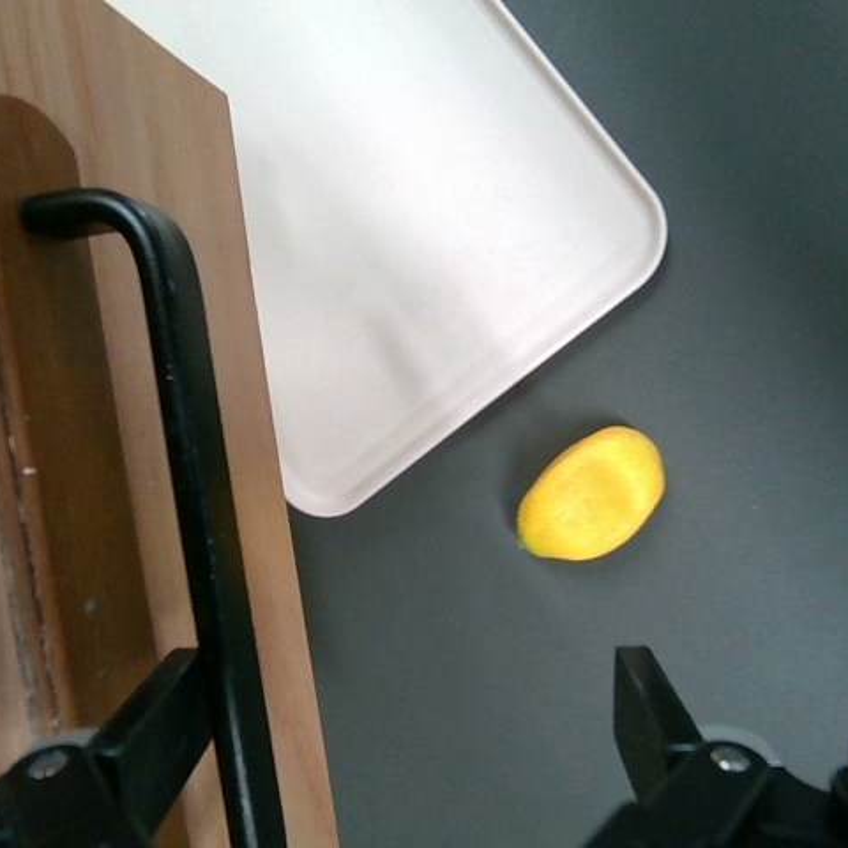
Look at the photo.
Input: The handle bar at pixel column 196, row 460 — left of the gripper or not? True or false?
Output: True
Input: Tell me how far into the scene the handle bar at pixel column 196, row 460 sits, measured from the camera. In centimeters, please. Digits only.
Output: 13.4
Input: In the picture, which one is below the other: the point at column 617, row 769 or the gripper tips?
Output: The point at column 617, row 769
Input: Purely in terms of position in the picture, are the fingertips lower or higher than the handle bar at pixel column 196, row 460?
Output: Lower
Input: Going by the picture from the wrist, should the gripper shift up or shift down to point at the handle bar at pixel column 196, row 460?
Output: up
